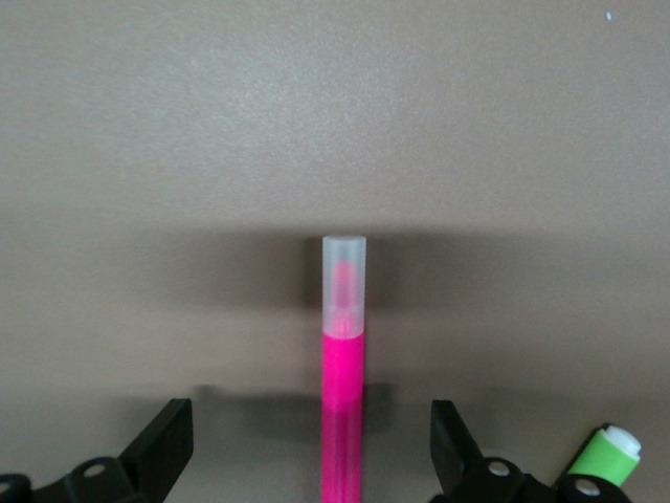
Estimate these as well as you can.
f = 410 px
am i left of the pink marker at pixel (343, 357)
yes
